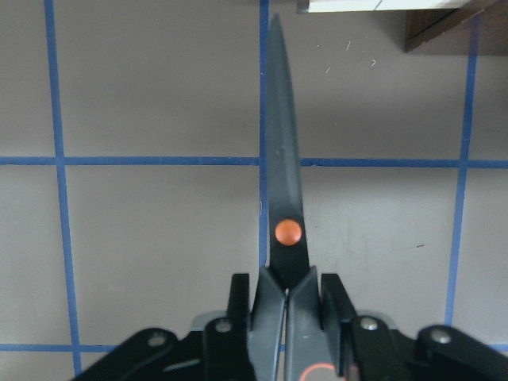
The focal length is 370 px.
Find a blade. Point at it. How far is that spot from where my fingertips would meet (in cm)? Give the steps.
Where the fingertips would meet: at (284, 323), depth ≈ 16.0 cm
Blade: at (288, 258), depth ≈ 13.8 cm
Forward = object depth - fingertip depth = 13.8 - 16.0 = -2.2 cm
Right of the fingertips ≈ 0.0 cm
Down from the fingertips ≈ -3.3 cm
Straight-line distance = √(forward² + right² + down²) = √((-2.2)² + 0.0² + (-3.3)²) = 4.0 cm
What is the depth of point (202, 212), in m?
0.45
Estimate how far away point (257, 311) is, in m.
0.14
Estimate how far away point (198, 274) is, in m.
0.46
